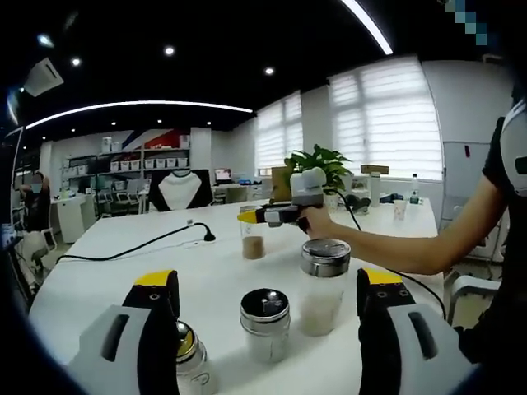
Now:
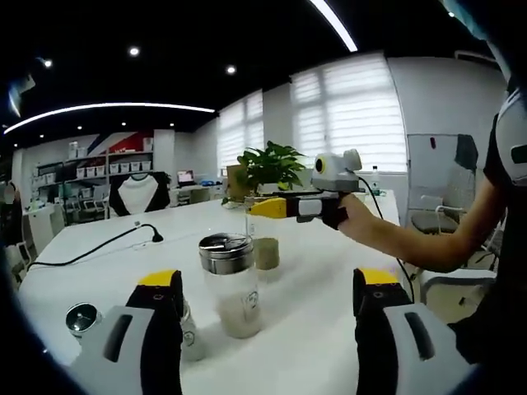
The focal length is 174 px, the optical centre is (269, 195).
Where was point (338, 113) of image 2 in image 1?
[375, 117]
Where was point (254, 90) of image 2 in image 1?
[292, 92]
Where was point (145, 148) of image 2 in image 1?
[181, 145]
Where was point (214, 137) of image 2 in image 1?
[252, 137]
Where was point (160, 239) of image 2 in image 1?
[213, 238]
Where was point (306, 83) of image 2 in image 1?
[344, 86]
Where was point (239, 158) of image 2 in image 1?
[286, 160]
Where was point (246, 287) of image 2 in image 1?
[339, 288]
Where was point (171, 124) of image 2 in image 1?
[208, 123]
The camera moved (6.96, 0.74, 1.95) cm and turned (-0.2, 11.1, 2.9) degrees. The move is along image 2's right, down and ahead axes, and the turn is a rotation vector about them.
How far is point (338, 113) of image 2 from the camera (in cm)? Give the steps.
In image 1: (375, 117)
Lens distortion: too large to triangulate
Depth by eye: about 214.7 cm
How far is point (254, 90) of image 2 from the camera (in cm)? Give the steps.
In image 1: (292, 92)
Lens distortion: too large to triangulate
Depth by eye: about 311.2 cm
